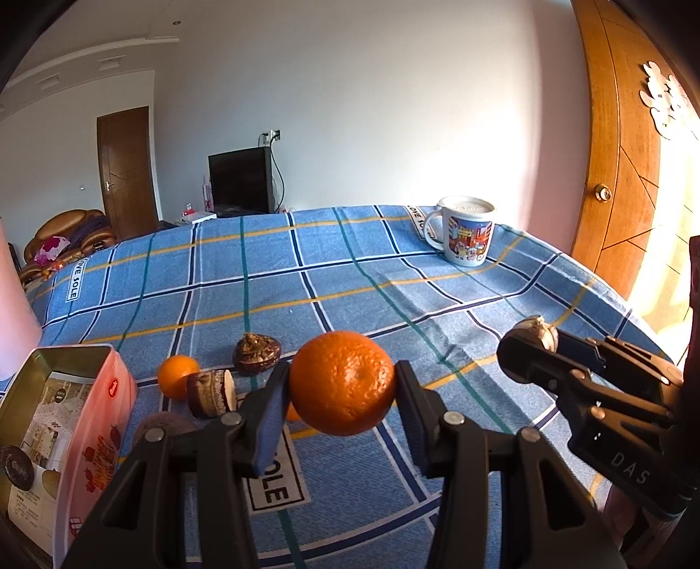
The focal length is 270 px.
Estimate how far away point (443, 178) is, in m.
1.036
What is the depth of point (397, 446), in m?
0.154
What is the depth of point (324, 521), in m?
0.110
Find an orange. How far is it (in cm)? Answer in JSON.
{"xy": [342, 381], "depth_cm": 9.7}
